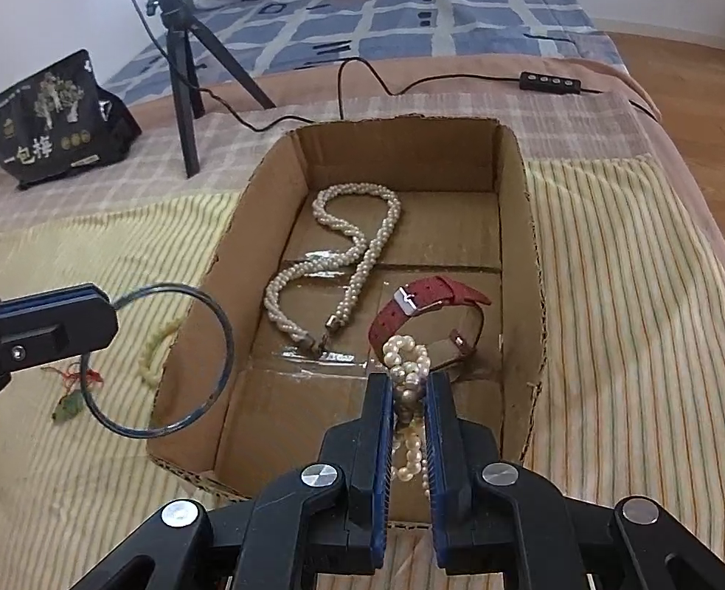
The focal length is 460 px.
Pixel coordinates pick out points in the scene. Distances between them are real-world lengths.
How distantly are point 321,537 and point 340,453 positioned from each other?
0.023 m

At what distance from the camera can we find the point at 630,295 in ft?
0.827

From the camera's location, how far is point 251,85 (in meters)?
0.469

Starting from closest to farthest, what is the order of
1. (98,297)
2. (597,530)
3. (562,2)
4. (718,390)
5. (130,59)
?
1. (597,530)
2. (98,297)
3. (718,390)
4. (562,2)
5. (130,59)

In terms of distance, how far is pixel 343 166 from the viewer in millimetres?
344

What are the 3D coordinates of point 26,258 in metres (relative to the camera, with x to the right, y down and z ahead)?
(-0.382, -0.034, 0.409)

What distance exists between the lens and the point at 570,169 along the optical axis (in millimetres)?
331

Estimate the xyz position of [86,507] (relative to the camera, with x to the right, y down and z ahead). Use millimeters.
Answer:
(-182, 139, 233)

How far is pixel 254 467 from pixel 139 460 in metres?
0.085

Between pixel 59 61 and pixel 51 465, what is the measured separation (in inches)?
17.82

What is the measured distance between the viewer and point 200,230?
36.8cm

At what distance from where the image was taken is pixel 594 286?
0.863 feet

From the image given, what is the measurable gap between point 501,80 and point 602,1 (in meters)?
1.276

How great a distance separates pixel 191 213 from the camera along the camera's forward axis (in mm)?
384

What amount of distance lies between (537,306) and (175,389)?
17.8 centimetres

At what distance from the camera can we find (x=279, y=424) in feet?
0.796

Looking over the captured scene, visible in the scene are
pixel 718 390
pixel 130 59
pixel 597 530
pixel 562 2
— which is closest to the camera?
pixel 597 530

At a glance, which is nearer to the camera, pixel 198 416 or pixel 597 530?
pixel 597 530

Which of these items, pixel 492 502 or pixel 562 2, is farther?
pixel 562 2

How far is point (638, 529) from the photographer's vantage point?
0.057 m

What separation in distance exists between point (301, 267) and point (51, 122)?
0.448 meters

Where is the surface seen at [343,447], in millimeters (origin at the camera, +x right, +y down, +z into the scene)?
(-4, 32, 93)
